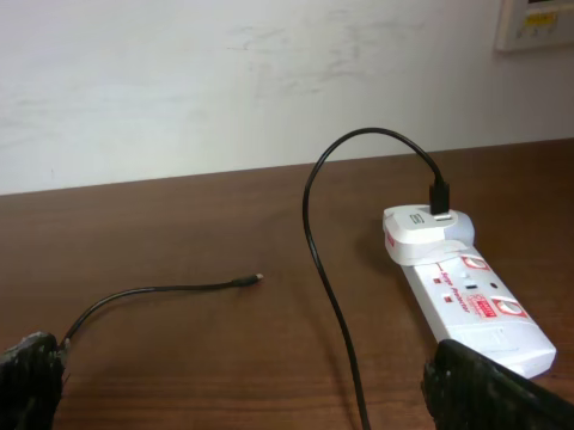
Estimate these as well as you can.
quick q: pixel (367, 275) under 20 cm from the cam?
no
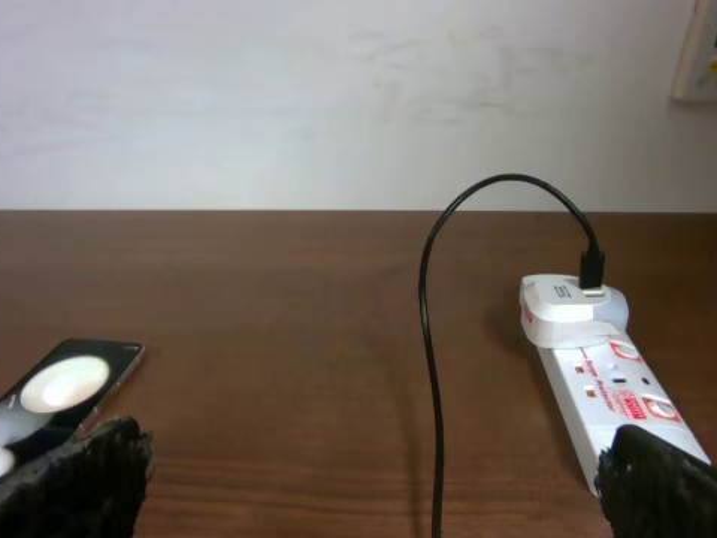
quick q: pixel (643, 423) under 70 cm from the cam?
yes
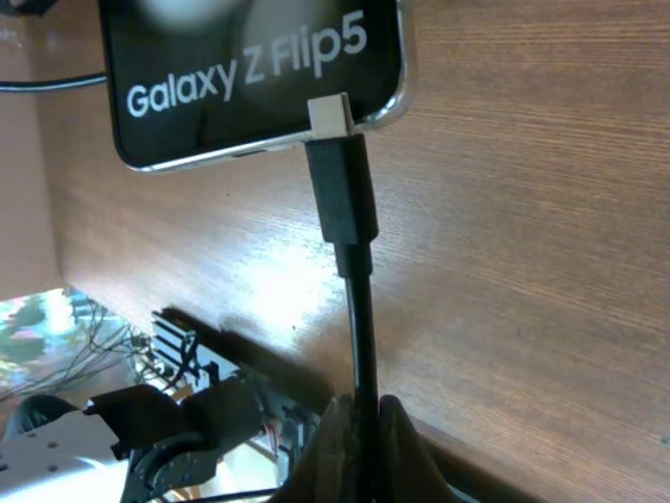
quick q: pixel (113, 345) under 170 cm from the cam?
no
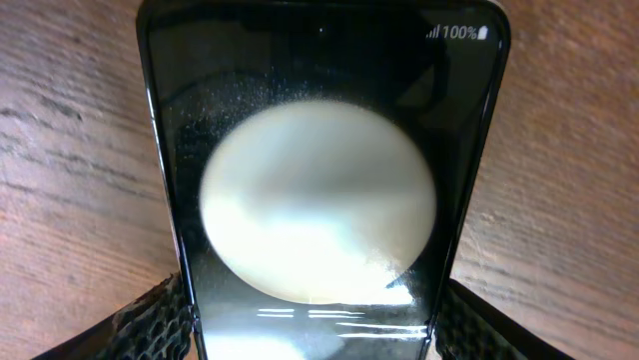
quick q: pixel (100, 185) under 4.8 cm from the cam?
no
